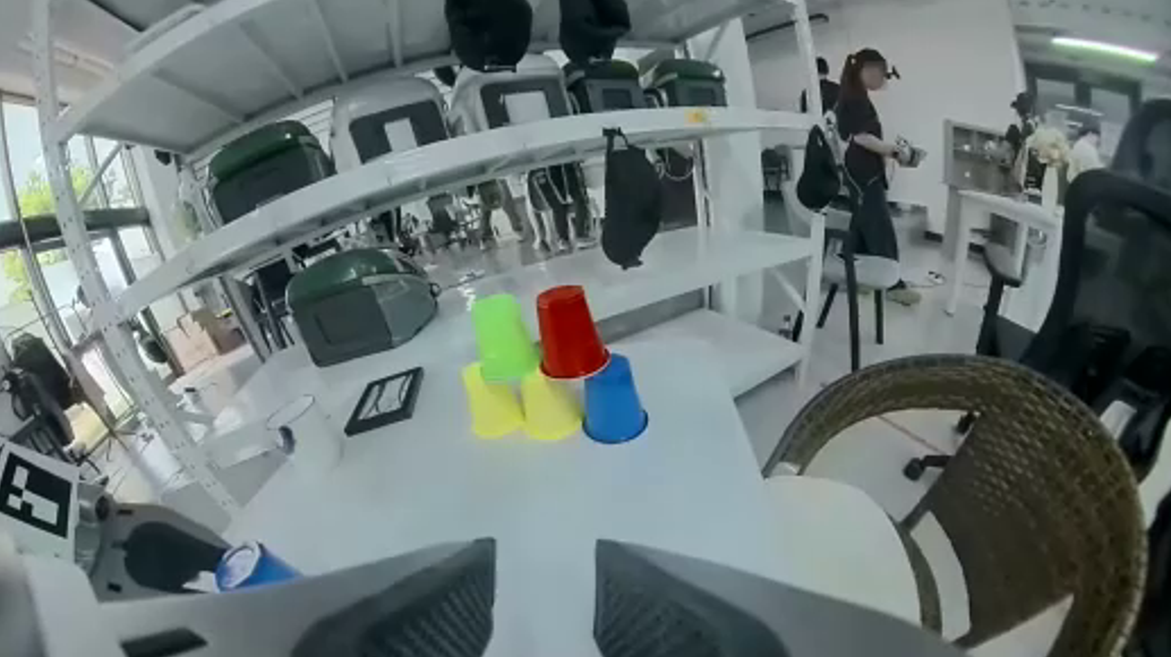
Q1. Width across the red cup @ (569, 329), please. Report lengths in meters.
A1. 0.054 m

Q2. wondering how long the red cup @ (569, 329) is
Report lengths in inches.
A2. 3.5 in

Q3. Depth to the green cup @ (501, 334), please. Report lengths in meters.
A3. 0.345 m

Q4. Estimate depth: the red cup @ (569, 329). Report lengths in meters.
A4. 0.317 m

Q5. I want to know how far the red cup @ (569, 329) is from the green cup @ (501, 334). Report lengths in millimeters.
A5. 73 mm

